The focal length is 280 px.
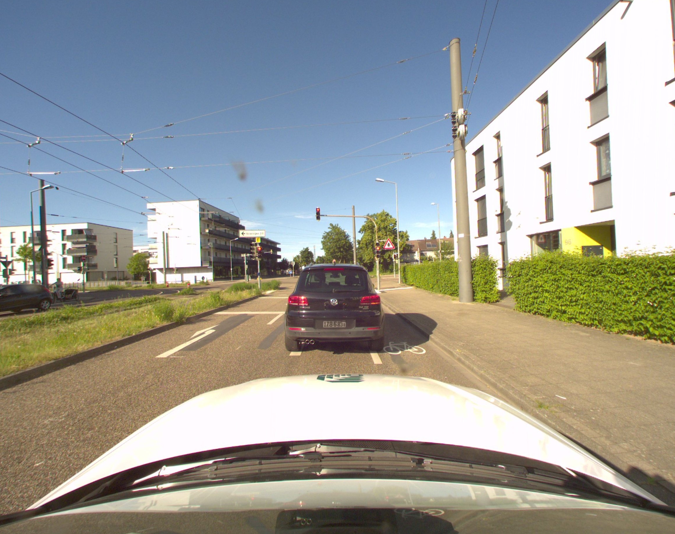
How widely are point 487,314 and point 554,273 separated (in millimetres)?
1864

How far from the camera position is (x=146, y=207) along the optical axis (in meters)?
57.1

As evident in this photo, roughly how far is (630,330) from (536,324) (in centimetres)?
149

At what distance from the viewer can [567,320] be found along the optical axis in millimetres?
6748

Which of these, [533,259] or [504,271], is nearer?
[533,259]

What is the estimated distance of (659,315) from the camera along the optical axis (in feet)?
15.4

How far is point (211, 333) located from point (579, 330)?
793cm

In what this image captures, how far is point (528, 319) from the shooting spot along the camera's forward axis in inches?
274

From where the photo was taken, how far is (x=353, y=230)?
51772 mm

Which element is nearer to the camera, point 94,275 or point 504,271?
point 504,271

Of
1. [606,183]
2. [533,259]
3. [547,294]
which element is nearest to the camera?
[547,294]

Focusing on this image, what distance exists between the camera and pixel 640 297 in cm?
499

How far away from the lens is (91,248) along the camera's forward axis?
59.4 m

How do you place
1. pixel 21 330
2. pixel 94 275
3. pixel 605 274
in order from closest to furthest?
pixel 605 274
pixel 21 330
pixel 94 275

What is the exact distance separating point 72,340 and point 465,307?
10.6m

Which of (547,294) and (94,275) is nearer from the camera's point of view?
(547,294)

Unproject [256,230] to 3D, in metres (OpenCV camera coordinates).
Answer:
(-5.61, -2.51, 19.55)

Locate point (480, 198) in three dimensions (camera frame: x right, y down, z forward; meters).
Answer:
(8.68, -4.14, 17.33)

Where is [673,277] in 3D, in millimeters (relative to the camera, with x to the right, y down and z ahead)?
(5233, 163, 4451)

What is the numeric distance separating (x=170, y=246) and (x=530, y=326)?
63366mm

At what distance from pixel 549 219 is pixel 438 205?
2035 cm

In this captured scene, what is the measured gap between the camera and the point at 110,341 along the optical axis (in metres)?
5.70

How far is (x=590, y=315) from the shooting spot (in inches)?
237
